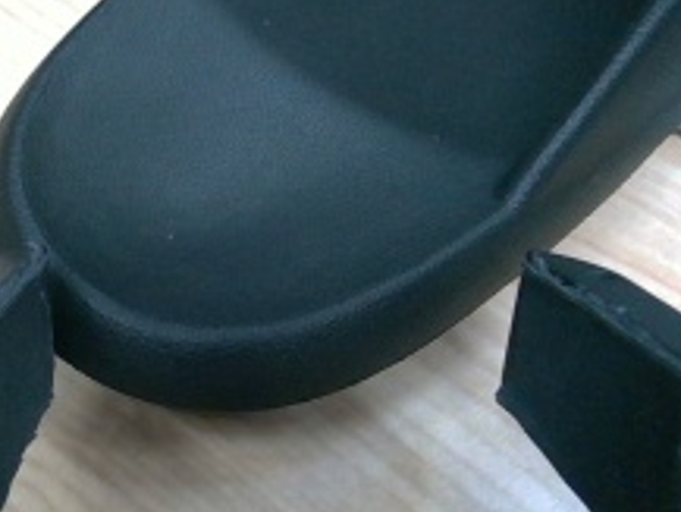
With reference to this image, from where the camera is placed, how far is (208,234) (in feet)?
0.323

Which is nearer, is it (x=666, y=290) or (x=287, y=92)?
(x=287, y=92)

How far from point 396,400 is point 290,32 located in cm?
7.2

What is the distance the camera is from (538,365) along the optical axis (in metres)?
0.092

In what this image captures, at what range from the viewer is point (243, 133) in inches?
4.55

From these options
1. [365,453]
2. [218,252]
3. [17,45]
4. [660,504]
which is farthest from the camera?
[17,45]

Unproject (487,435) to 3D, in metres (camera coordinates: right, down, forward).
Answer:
(0.025, 0.032, 0.128)

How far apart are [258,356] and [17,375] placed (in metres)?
0.030

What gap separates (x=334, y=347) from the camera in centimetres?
9.0

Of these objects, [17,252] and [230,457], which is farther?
[230,457]

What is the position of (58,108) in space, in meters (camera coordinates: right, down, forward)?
(-0.048, -0.025, 0.111)

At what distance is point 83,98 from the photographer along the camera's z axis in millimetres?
114

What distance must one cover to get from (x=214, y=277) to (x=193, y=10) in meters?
0.070

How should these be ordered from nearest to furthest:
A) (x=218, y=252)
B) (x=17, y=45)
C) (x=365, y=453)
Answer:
(x=218, y=252)
(x=365, y=453)
(x=17, y=45)

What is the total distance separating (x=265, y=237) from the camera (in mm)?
99

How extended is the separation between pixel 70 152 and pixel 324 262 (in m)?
0.045

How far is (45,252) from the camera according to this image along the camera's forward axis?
3.43 inches

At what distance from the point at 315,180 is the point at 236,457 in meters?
0.048

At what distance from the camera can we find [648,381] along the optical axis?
0.076m

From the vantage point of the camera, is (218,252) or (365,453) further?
(365,453)

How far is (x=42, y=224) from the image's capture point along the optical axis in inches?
3.62

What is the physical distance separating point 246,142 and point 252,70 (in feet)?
0.067

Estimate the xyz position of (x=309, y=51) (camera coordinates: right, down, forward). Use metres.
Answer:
(-0.006, -0.038, 0.130)
